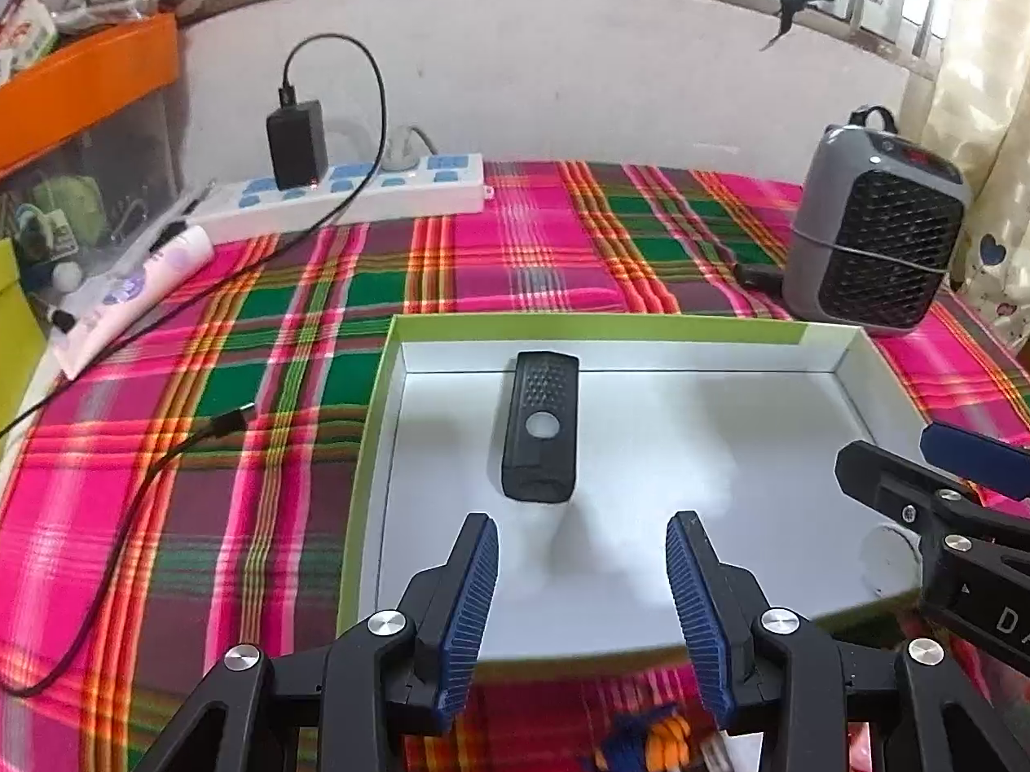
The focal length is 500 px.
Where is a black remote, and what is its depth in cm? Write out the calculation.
Location: (538, 471)
Endpoints: (508, 425), (575, 429)
Size in the image = sqrt((575 - 508)^2 + (429 - 425)^2) = 67 px
Real size ≈ 2.5 cm
Distance = focal length * real size / size in the image = 500 * 2.5 / 67 = 18.7 cm
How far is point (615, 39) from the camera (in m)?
0.424
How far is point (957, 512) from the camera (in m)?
0.097
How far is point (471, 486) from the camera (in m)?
0.191
